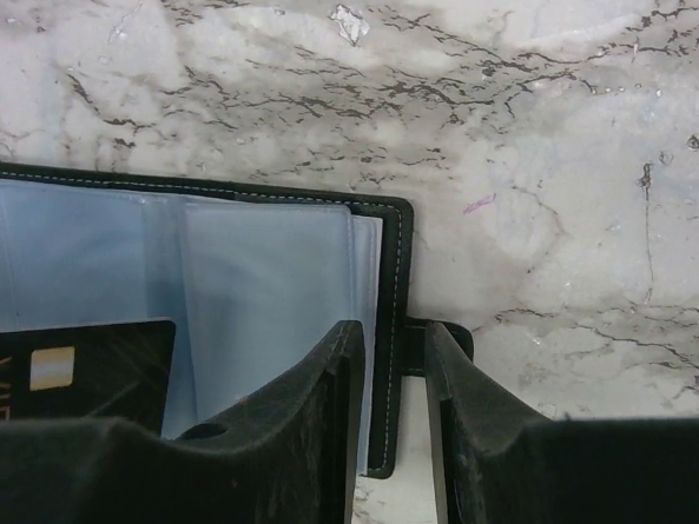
Query: Note to self: check how much farther point (282,292) is from the camera than the dark credit card at pixel (50,365).
Result: Around 3.5 centimeters, I think.
Query: From where this photo was taken, how far away is point (119,187)?
Result: Maybe 17.8 centimeters.
Query: Give me the range from the camera to point (180,205).
Result: 17.2 centimeters from the camera.
Query: What distance is point (467,413) from the camera at?
Result: 7.8 centimeters from the camera.
Query: What's the camera's distance to point (687,134)?
Result: Roughly 13.7 centimeters.
Query: Does point (556,382) lie beyond 10 centimeters of the camera? Return a boolean.
Result: True
